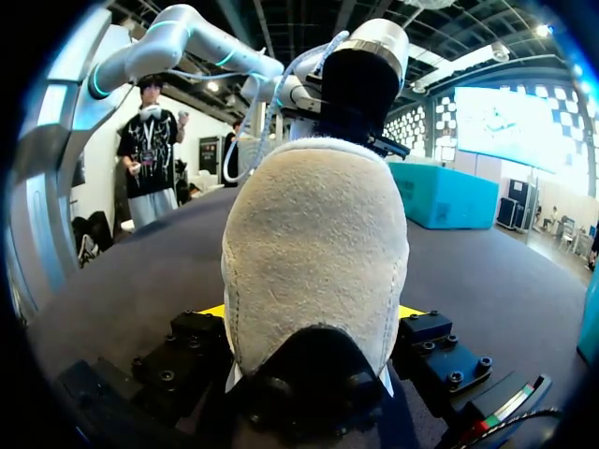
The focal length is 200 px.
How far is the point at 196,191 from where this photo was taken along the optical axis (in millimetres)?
3556

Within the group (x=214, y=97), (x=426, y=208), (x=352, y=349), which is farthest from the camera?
(x=214, y=97)

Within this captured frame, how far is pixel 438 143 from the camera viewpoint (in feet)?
15.747

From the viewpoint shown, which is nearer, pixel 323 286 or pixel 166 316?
pixel 323 286

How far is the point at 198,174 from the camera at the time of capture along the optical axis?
12.895 ft

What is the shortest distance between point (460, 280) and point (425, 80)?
21.794 ft

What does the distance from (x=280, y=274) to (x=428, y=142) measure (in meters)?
6.886

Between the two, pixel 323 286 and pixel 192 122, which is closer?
pixel 323 286

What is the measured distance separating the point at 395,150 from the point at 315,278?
6.63 inches

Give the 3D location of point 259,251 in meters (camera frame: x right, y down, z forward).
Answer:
(-0.018, 0.007, 0.065)

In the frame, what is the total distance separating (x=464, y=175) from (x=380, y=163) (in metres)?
0.442

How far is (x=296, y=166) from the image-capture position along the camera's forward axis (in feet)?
0.218

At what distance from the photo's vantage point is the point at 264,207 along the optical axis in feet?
0.218

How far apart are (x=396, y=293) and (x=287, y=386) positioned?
51 millimetres

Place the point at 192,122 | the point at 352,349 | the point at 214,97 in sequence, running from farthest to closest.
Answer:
1. the point at 214,97
2. the point at 192,122
3. the point at 352,349

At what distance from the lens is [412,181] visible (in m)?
0.436

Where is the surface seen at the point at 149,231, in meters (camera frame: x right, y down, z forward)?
(-0.335, 0.003, 0.302)

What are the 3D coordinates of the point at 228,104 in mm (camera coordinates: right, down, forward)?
(-2819, -4235, 5220)

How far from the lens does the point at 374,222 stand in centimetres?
6.7

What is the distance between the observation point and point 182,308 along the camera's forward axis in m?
0.140

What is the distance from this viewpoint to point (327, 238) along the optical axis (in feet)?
0.212

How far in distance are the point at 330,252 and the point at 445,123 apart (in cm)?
675.5
